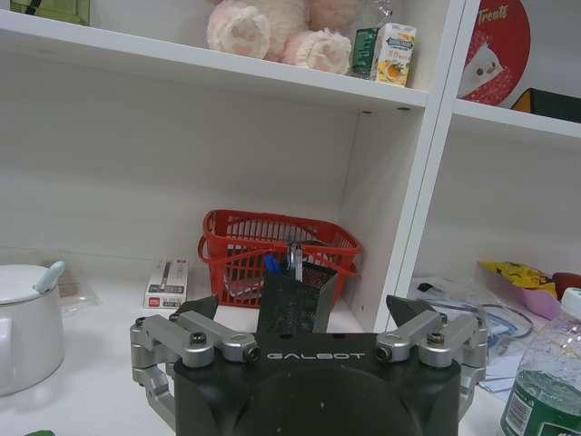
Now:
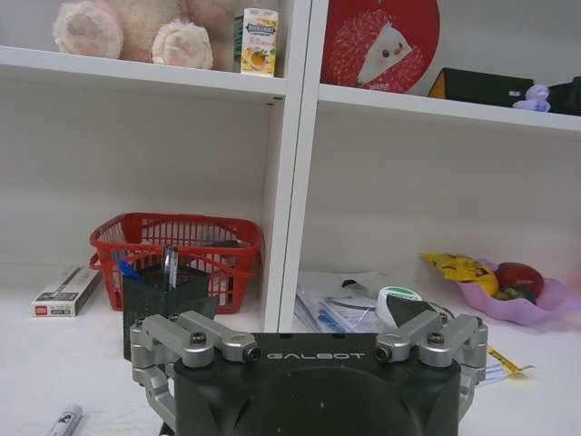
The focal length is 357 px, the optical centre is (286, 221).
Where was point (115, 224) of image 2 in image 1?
[211, 220]
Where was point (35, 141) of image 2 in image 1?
[132, 134]
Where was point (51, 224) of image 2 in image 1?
[137, 217]
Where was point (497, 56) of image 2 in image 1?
[567, 79]
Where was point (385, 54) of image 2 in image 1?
[479, 73]
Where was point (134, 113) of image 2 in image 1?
[232, 112]
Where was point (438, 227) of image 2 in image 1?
[497, 236]
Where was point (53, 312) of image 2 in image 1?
[164, 303]
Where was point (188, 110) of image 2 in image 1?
[283, 112]
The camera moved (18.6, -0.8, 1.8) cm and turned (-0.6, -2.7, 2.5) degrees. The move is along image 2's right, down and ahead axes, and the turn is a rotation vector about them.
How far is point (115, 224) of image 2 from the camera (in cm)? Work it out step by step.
Match in image 1: (211, 220)
Lens distortion: small
Without the rotation = (211, 220) rotated by (0.6, 2.7, -2.5) degrees = (228, 219)
Disparity in x = 228 − 115 = 113 px
Pixels from centre = 228 − 286 = -58 px
Depth = (focal length × move right − pixels from centre × move ahead) ÷ disparity = (357 × 18.6 − (-58) × 1.8) ÷ 113 = (6640.2 − (-104.4)) ÷ 113 = 6744.6 ÷ 113 = 59.7 cm
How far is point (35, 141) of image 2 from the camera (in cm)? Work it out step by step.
Match in image 1: (132, 134)
Lens distortion: small
Without the rotation = (132, 134) rotated by (0.6, 2.7, -2.5) degrees = (148, 138)
Disparity in x = 148 − 35 = 113 px
Pixels from centre = 148 − 286 = -138 px
Depth = (focal length × move right − pixels from centre × move ahead) ÷ disparity = (357 × 18.6 − (-138) × 1.8) ÷ 113 = (6640.2 − (-248.4)) ÷ 113 = 6888.6 ÷ 113 = 61.0 cm
